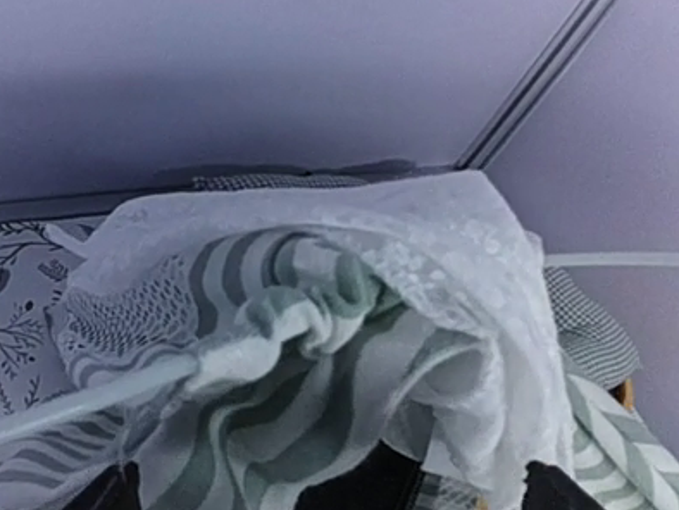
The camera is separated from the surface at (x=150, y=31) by 40.6 centimeters.
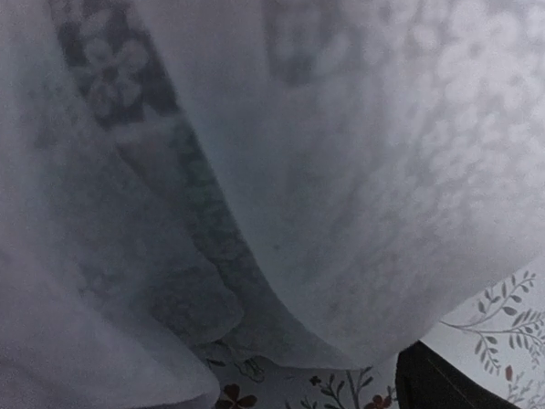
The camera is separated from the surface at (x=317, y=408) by 10.1 centimeters.
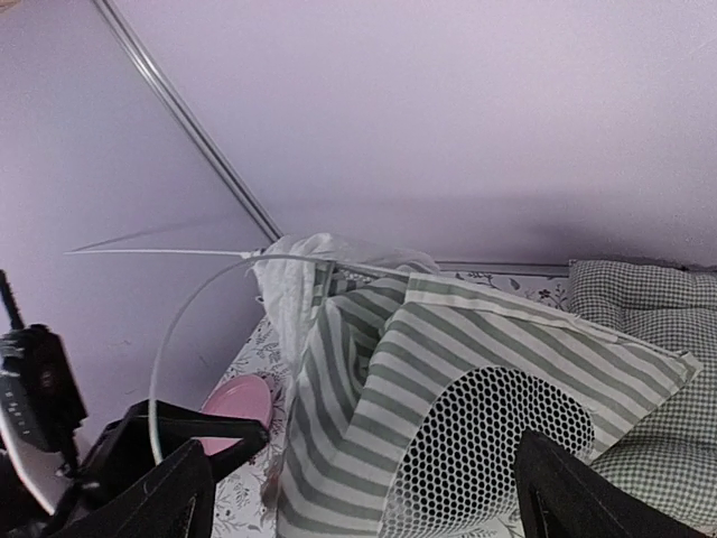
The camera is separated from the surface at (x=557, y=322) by 26.6 centimeters.
